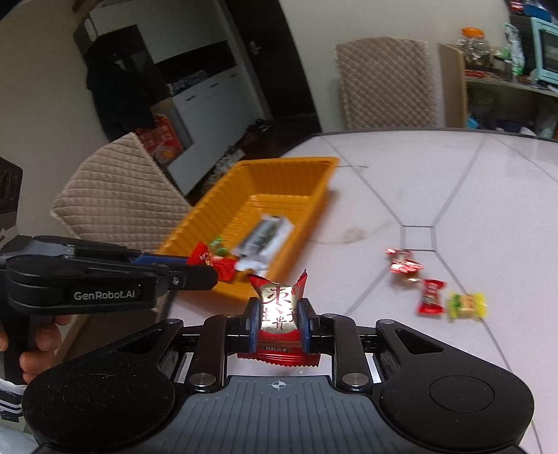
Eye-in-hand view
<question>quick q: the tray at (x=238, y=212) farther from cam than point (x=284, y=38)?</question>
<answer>No.</answer>
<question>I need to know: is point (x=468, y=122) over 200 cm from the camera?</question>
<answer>No.</answer>
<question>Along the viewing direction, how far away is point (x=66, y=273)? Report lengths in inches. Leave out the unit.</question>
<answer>3.6</answer>
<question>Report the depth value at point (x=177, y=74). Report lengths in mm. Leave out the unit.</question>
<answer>1939</answer>
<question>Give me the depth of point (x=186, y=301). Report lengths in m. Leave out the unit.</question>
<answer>0.375</answer>
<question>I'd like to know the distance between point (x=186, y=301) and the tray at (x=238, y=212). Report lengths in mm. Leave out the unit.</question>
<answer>196</answer>
